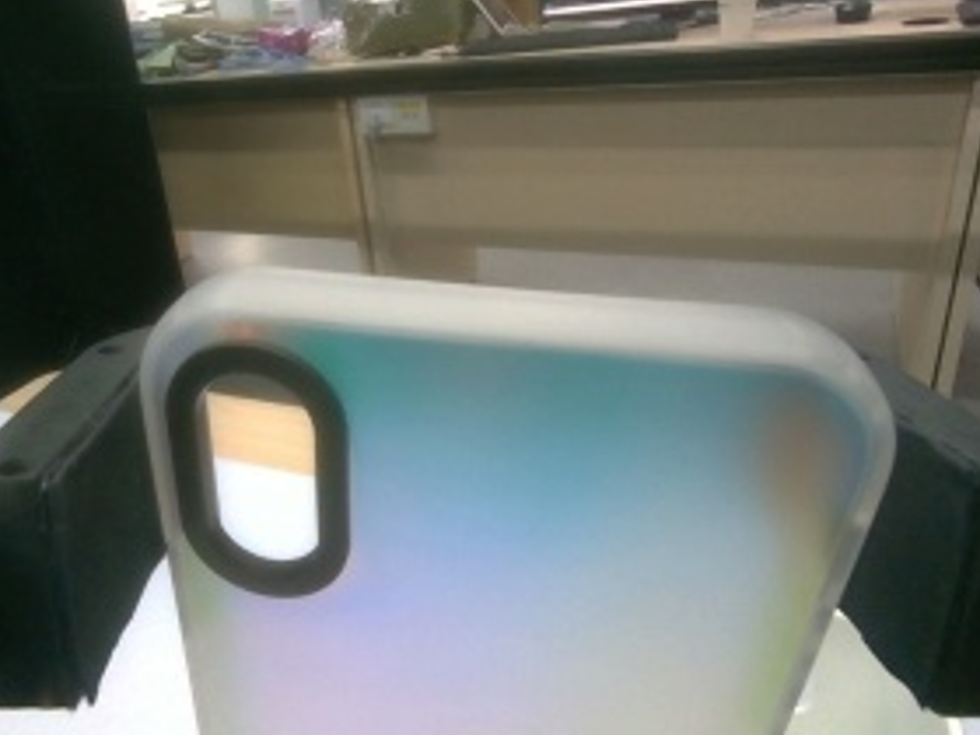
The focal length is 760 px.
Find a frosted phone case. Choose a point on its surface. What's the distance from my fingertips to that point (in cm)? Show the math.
Where the fingertips would meet: at (459, 360), depth ≈ 11.2 cm
Frosted phone case: at (530, 526), depth ≈ 7.4 cm
Forward = object depth - fingertip depth = 7.4 - 11.2 = -3.8 cm
Right of the fingertips ≈ 0.4 cm
Down from the fingertips ≈ 1.4 cm
Distance = √(forward² + right² + down²) = √((-3.8)² + 0.4² + 1.4²) = 4.1 cm
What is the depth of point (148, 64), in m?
1.877
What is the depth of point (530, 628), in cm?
7.9
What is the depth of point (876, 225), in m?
1.401
